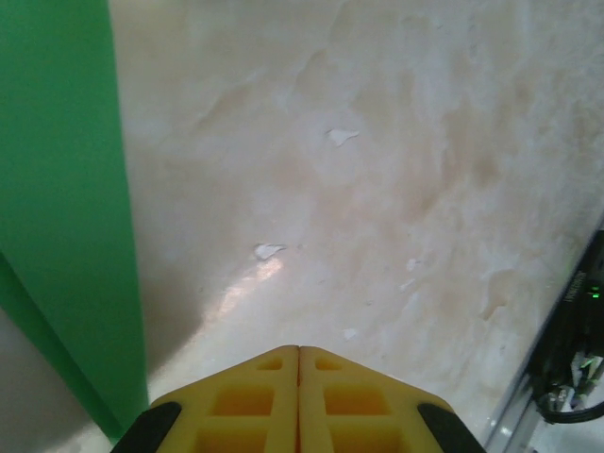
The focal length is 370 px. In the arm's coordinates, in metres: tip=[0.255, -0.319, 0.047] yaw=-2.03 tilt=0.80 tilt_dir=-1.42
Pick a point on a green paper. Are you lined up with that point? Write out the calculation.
Green paper: at (66, 224)
Going straight down, the gripper lands at: (235, 334)
Offset right in the picture ≈ -0.045 m
Offset up in the picture ≈ 0.036 m
Picture right, in the arm's axes = (cos(yaw), sin(yaw)) = (cos(-2.03), sin(-2.03)) = (-0.443, -0.896)
Picture up, in the arm's axes = (-sin(yaw), cos(yaw)) = (0.896, -0.443)
Move = offset right · picture right + offset up · picture up = -0.045 · (-0.443, -0.896) + 0.036 · (0.896, -0.443) = (0.052, 0.024) m
Goal = tip + move = (0.255, -0.319) + (0.052, 0.024) = (0.307, -0.295) m
Length of the move = √(0.052² + 0.024²) = 0.057 m
Lined up (within 0.02 m)? 0.057 ≥ 0.02, so no
